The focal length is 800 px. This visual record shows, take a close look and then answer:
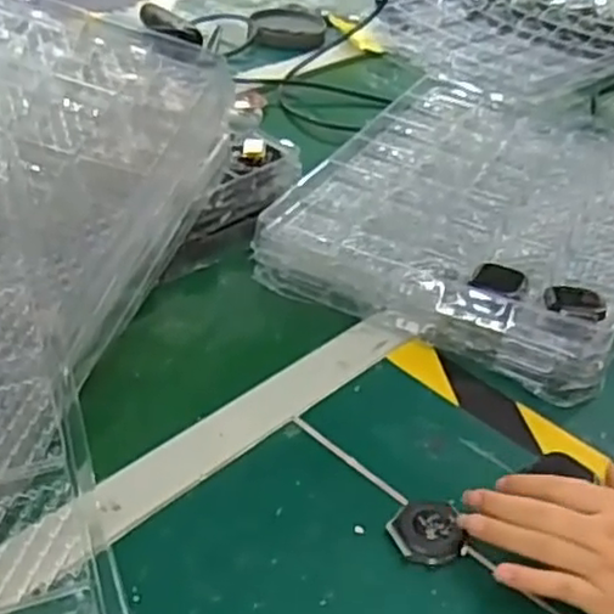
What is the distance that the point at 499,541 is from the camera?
1.550 feet

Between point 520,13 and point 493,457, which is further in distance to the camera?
point 520,13

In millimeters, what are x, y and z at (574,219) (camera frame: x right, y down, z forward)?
(249, -81, 764)

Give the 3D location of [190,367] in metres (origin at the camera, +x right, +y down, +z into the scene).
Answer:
(-0.112, 0.058, 0.760)

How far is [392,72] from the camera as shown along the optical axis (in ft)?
3.823

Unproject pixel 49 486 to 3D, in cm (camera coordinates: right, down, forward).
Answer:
(-13.6, 9.5, 41.4)

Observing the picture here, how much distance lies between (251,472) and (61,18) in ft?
1.378

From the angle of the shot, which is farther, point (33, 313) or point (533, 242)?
point (533, 242)

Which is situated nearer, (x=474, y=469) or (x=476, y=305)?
(x=474, y=469)

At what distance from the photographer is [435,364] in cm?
64.0

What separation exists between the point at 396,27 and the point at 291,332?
0.679m

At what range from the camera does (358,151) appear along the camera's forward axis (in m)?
0.838

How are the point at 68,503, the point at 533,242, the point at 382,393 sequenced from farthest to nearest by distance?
the point at 533,242
the point at 382,393
the point at 68,503

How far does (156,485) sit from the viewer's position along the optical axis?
0.512 m

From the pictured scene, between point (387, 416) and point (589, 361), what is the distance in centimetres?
15.4

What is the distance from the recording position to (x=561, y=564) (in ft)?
1.508

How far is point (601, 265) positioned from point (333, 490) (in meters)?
0.328

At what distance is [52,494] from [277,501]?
15.8 centimetres

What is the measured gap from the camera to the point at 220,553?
48.1cm

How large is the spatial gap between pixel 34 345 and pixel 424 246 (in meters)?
0.368

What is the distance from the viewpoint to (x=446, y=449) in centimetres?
57.1

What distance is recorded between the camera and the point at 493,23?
1.288 m

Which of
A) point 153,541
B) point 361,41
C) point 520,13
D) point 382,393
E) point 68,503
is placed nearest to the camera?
point 68,503
